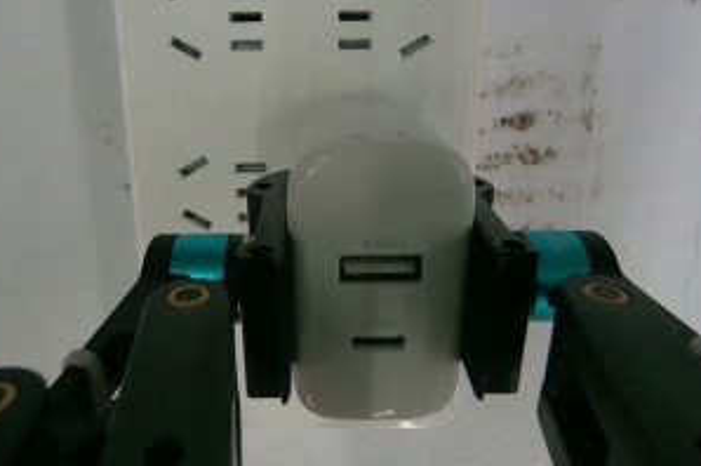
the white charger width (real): 3 centimeters.
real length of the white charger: 7 centimeters.
